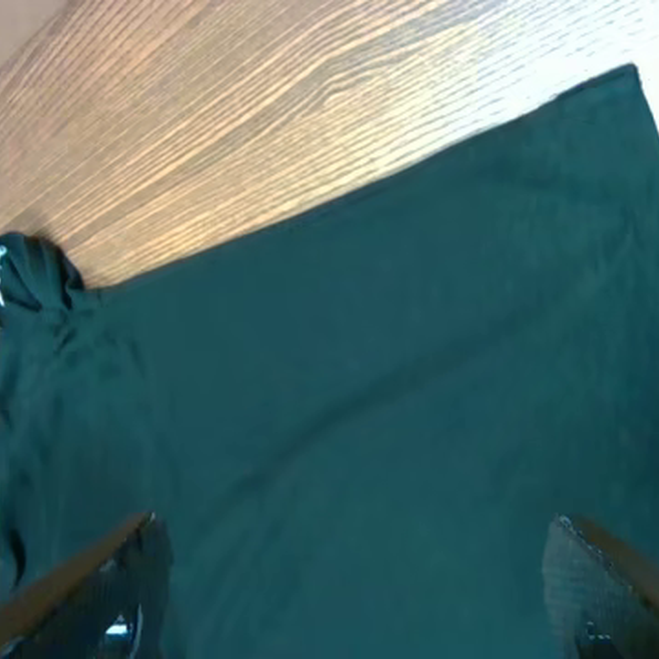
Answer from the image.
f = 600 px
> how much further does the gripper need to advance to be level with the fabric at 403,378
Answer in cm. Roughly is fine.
about 22 cm
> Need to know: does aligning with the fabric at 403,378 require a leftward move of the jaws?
no
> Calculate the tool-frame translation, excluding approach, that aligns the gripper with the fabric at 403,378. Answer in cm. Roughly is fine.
right 3 cm, then down 10 cm
